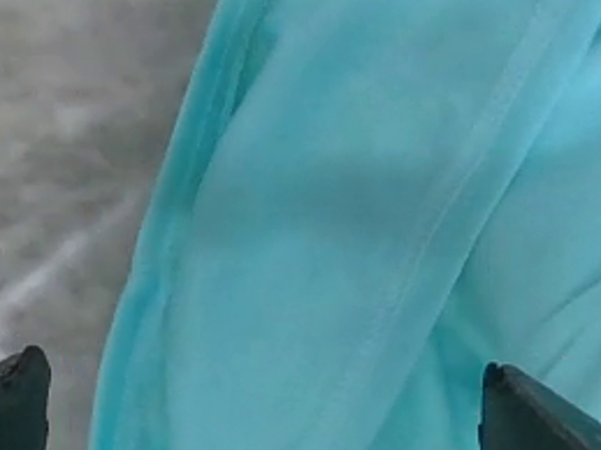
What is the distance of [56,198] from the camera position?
0.240 meters

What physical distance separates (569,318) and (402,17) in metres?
0.091

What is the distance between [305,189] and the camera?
0.240m

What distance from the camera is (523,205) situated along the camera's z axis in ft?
0.802

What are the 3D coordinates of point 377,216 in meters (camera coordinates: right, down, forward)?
(0.020, -0.002, 0.240)

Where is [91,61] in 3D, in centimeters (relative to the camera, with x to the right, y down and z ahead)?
(-5.4, -4.2, 23.5)

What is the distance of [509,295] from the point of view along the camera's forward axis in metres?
0.245

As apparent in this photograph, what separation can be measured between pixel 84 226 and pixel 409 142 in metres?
0.089

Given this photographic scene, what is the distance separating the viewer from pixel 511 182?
0.802 ft

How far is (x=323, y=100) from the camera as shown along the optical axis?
0.786 feet

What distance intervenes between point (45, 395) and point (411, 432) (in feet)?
0.426

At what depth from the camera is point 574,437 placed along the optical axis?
0.349 feet

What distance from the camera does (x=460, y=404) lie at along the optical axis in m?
0.251

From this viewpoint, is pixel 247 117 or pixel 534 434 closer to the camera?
pixel 534 434

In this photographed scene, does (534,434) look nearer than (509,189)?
Yes

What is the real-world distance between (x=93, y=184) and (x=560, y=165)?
4.90 inches

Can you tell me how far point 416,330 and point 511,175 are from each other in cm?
4.8

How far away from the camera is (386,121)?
0.240 metres

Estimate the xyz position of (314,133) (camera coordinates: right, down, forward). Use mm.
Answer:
(4, -24, 240)

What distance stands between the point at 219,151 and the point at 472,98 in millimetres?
68
